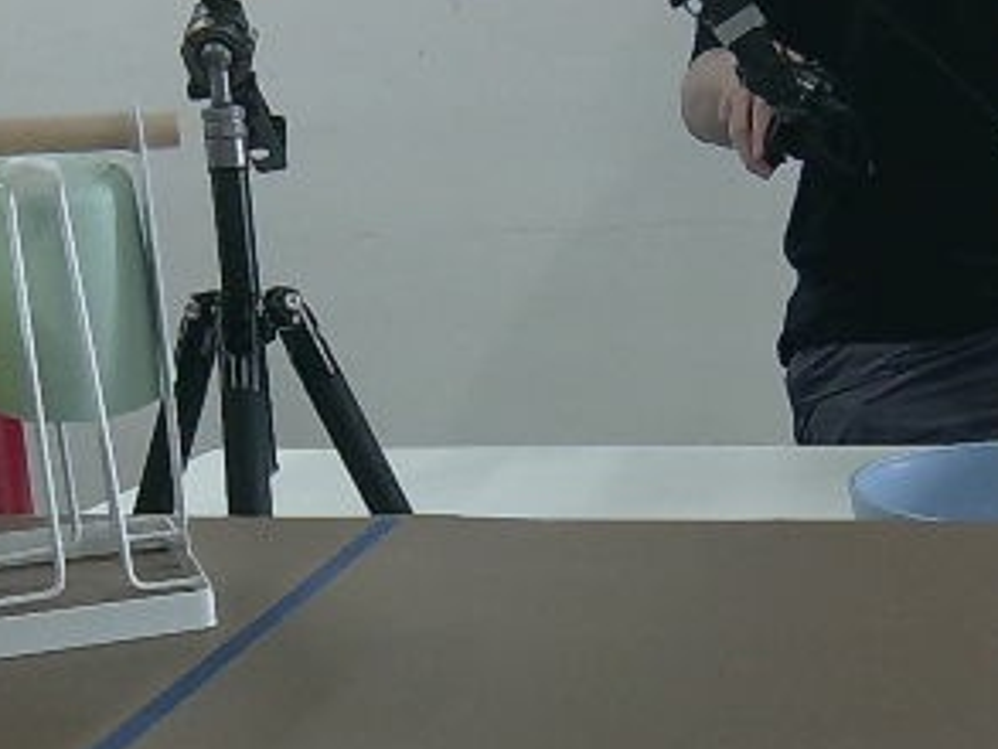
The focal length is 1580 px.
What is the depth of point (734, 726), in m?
0.44
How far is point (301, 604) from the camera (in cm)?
58.1
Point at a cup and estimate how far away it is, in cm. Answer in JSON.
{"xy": [59, 222], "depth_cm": 54.6}
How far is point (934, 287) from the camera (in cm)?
154.0
